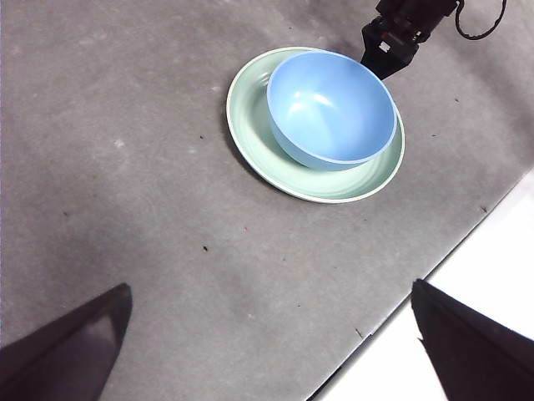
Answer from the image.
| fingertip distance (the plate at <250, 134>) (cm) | 29.4 |
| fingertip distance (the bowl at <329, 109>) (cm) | 35.3 |
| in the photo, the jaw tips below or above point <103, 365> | above |
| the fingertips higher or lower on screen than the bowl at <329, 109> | lower |
